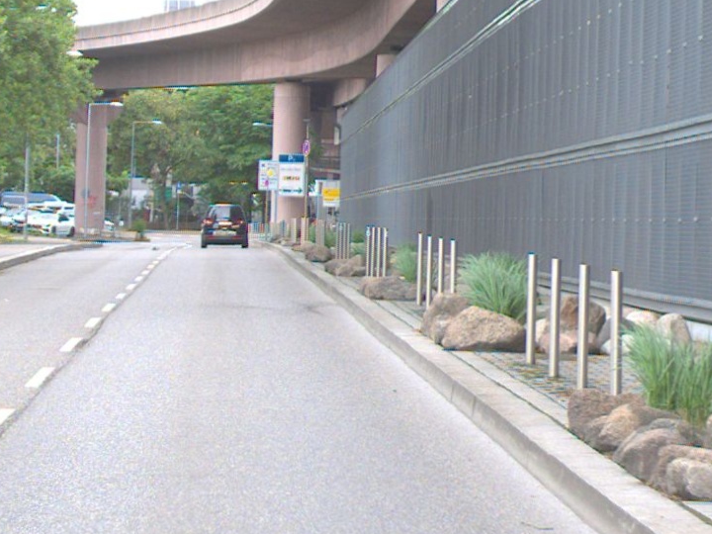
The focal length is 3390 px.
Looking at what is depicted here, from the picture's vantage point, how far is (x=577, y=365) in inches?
1009

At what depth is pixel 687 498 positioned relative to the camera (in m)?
16.1

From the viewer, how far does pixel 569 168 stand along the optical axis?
52.0 m

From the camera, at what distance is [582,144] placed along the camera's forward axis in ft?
163

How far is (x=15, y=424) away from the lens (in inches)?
936

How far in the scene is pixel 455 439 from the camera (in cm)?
2215
